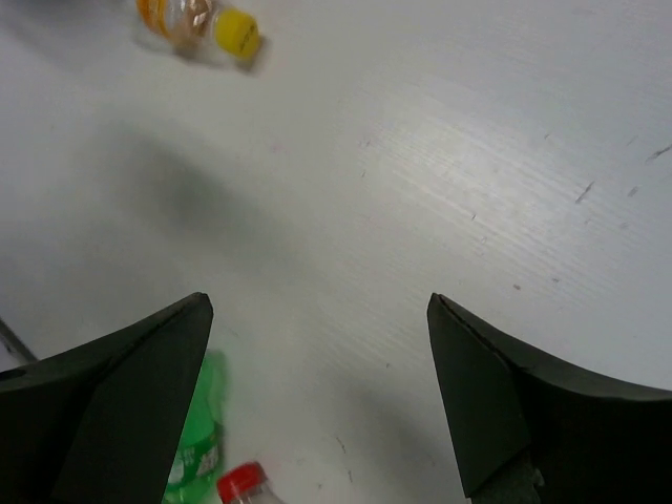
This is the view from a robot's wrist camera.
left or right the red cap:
Left
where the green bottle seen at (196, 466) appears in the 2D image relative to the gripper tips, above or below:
Below
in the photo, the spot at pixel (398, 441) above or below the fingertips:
Below
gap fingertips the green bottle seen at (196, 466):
22 cm
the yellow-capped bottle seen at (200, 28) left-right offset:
10 cm left
